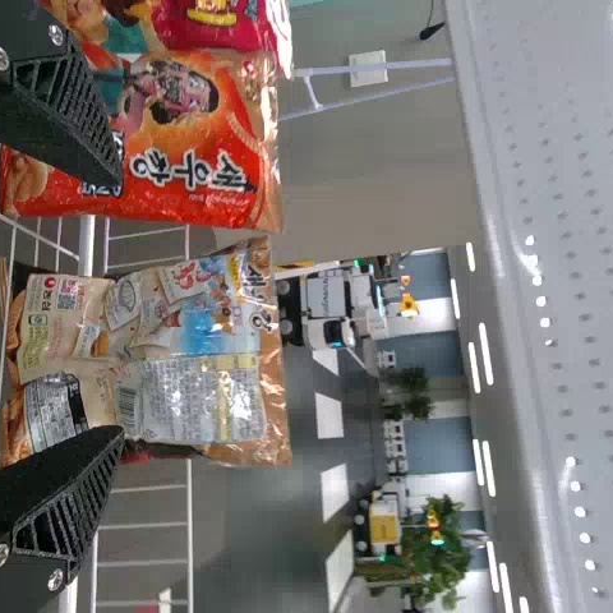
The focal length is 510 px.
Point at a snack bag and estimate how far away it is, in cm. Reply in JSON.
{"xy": [192, 120], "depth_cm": 39.9}
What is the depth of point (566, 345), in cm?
35.4
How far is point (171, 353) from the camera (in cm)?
34.6
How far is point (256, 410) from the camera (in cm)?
35.4
